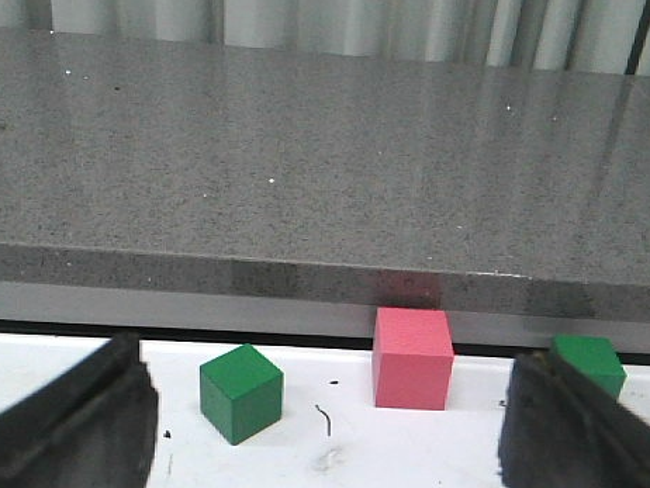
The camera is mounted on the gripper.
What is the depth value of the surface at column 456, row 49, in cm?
114.8

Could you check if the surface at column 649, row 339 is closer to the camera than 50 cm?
no

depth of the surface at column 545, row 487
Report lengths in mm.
100

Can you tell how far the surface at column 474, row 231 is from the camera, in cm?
65.6

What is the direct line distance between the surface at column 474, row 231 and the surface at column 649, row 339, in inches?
7.3

